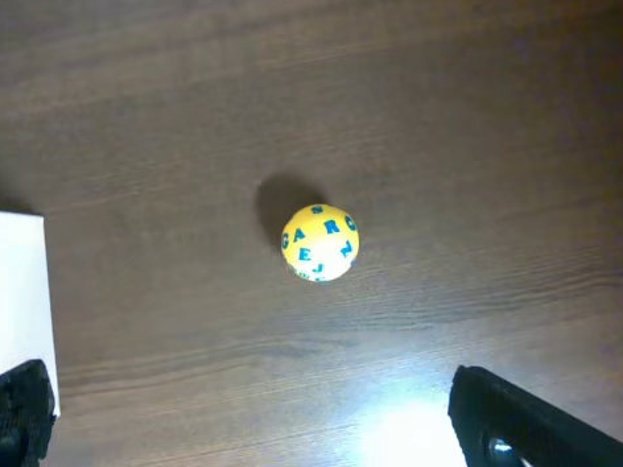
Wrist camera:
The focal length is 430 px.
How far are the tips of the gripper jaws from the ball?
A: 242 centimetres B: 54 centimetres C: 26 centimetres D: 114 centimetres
C
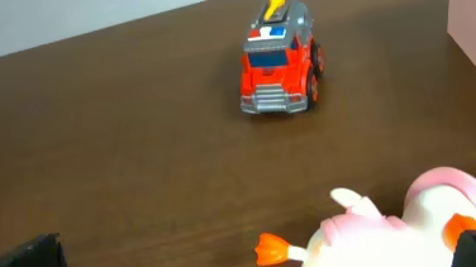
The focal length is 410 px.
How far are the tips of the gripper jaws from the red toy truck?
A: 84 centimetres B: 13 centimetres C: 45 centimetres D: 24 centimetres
D
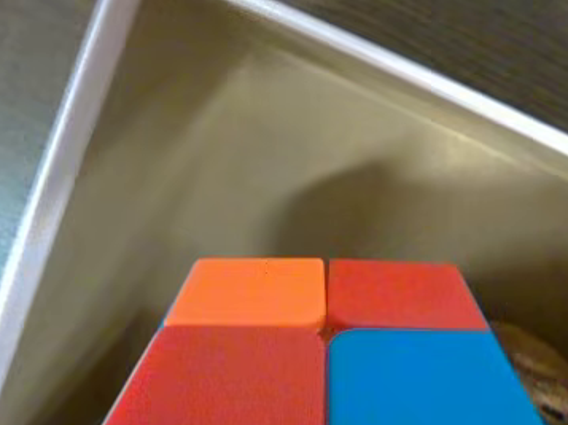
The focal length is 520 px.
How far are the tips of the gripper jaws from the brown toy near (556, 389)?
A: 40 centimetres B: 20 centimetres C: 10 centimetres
C
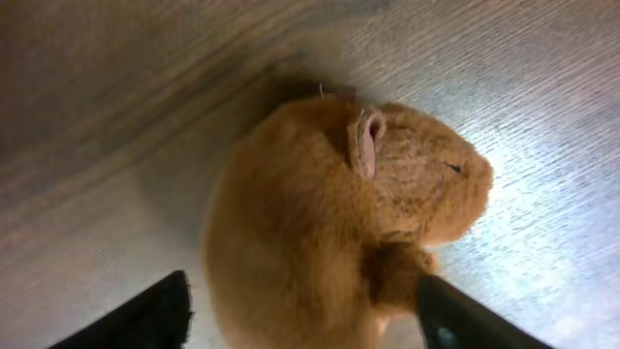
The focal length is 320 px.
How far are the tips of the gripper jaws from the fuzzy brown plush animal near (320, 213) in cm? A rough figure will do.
2 centimetres
